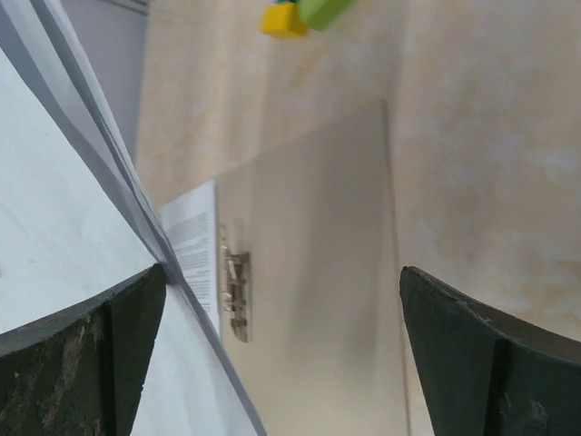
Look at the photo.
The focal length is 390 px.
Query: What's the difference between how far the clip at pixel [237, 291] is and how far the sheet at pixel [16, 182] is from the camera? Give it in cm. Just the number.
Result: 28.1
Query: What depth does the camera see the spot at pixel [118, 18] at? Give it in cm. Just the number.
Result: 82.4
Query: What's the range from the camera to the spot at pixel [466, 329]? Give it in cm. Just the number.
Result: 9.5
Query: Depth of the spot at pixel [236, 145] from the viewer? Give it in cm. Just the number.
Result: 48.0
